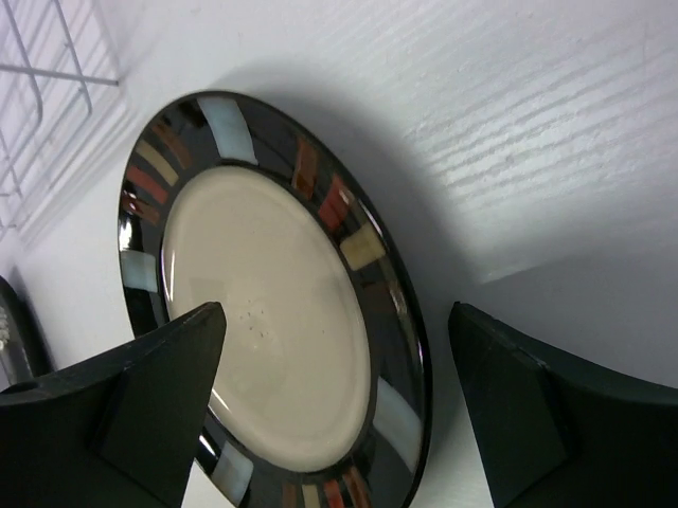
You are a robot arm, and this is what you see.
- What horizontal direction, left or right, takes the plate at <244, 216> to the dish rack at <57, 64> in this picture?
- left
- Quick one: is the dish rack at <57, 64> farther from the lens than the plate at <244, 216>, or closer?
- farther
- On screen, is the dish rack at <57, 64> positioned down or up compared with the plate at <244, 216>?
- up
